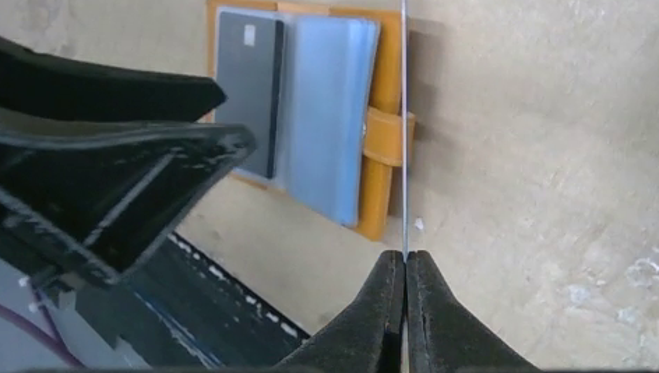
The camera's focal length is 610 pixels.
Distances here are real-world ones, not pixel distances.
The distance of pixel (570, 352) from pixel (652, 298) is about 4.4 cm.
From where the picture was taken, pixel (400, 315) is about 10.0 cm away.
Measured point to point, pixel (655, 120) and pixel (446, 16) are 10.1 cm apart.
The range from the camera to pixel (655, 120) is 20.7 cm.
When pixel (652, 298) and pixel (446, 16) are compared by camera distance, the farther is pixel (446, 16).
